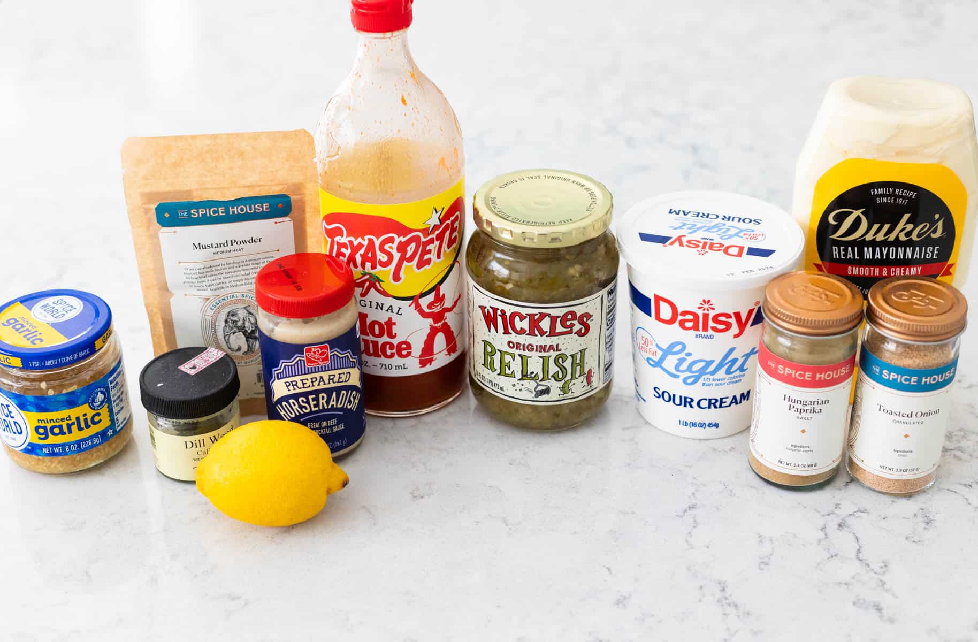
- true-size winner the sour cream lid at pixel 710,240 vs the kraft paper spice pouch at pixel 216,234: kraft paper spice pouch
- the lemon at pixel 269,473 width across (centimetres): 5.8
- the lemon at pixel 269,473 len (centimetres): 8.2
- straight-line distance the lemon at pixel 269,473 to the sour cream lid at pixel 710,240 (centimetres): 29.0
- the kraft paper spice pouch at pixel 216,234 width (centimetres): 11.3
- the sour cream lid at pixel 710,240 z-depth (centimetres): 97.2
